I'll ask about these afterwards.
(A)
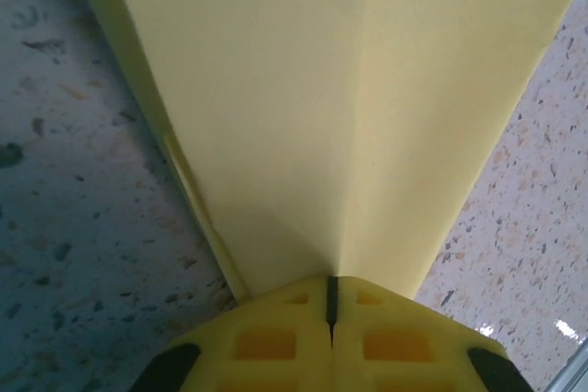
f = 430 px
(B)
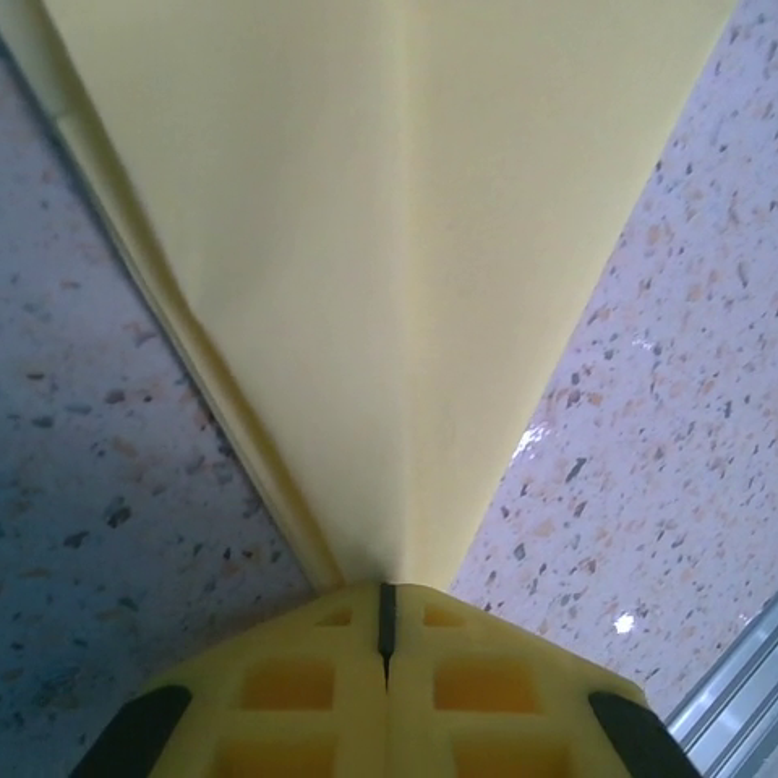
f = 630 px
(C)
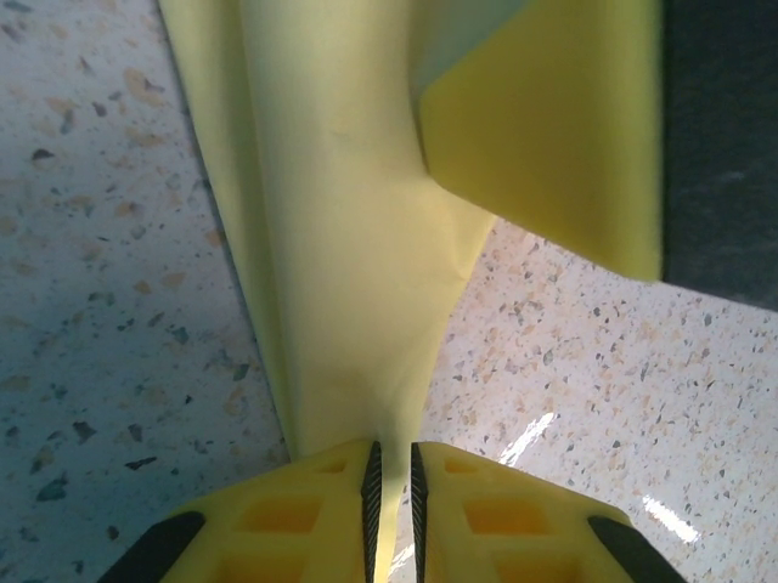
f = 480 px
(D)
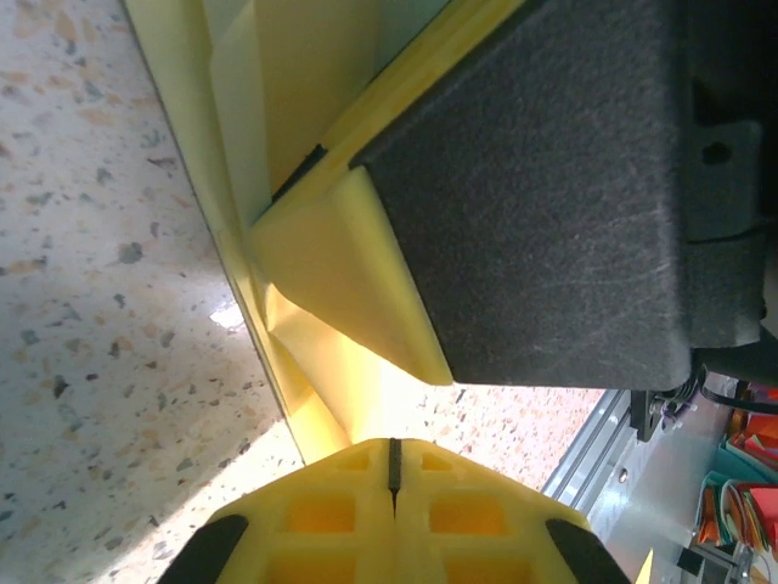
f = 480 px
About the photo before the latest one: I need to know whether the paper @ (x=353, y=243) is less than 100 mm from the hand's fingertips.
yes
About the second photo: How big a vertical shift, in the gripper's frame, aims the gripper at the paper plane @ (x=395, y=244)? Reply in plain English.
From the hand camera's perspective, the paper plane @ (x=395, y=244) is offset from the gripper centerline by 53 mm up.
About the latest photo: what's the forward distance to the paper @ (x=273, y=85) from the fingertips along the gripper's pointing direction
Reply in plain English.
The paper @ (x=273, y=85) lies ahead of the gripper tips, along the gripper axis, by 27 mm.
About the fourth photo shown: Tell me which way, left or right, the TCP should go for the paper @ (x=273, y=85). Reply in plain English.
With respect to the fingers, the paper @ (x=273, y=85) is located on the left.
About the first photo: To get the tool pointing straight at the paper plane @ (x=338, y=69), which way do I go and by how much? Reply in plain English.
Centering the claw on the paper plane @ (x=338, y=69) means moving it 1 mm to the right and 49 mm up.
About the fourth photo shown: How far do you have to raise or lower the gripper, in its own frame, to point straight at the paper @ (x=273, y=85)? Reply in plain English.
In the gripper frame, the vertical correction needed to align with the paper @ (x=273, y=85) is 67 mm up.
